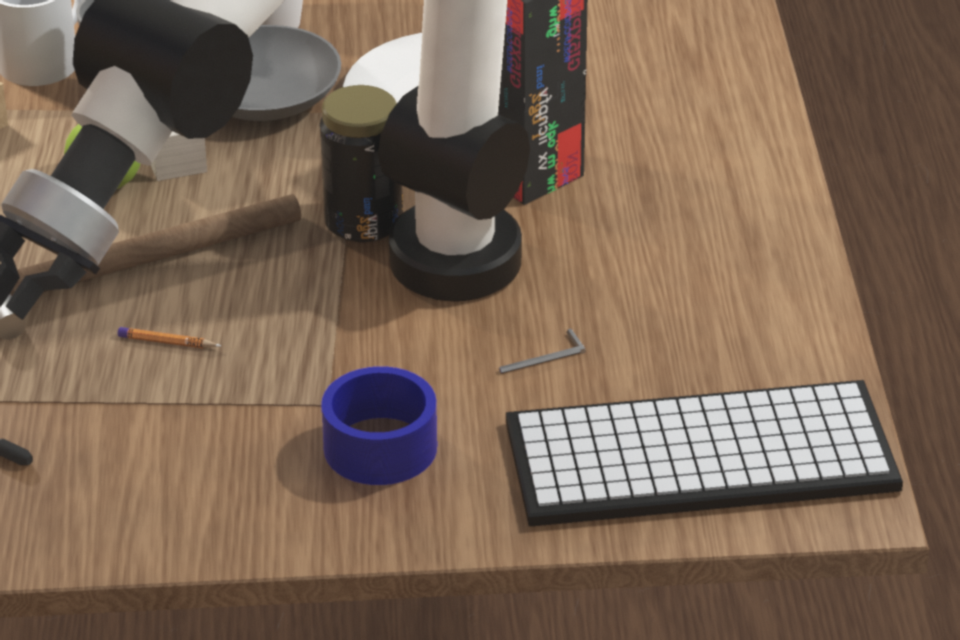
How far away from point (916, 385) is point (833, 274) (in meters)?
1.266

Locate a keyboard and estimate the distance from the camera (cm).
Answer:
[700,452], 227.1 cm

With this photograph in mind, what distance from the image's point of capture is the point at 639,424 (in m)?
2.299

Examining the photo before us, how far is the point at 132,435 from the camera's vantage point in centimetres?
231.8

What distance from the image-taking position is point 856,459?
2266 millimetres

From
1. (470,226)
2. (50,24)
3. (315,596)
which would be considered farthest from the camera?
(50,24)

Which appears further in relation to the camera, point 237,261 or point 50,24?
point 50,24

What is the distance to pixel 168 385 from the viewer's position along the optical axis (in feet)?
7.763

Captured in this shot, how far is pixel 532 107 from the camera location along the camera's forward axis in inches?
98.88

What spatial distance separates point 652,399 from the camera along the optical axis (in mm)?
2329

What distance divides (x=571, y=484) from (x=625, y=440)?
2.74 inches

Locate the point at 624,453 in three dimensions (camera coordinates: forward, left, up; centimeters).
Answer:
(227.0, -11.6, -10.7)

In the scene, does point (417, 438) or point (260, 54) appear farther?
point (260, 54)

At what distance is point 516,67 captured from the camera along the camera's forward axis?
2489 mm

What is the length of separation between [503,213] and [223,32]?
531 millimetres

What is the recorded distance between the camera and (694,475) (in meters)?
2.249

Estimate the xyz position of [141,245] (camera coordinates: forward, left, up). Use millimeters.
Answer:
(2483, 297, 65)

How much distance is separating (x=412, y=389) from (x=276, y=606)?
3.756ft
